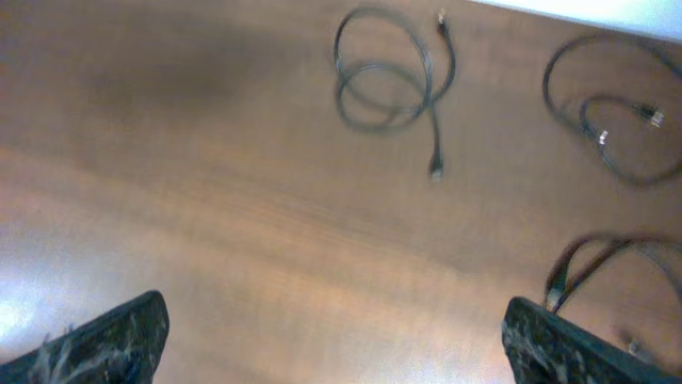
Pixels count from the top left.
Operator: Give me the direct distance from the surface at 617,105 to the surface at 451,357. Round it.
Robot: 43 centimetres
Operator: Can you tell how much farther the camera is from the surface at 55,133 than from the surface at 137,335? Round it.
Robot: 42 centimetres
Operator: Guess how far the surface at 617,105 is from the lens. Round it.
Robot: 50 centimetres
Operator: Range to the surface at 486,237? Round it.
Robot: 45 centimetres
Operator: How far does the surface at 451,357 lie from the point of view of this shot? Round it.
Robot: 42 centimetres
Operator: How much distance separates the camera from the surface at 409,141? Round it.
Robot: 49 centimetres
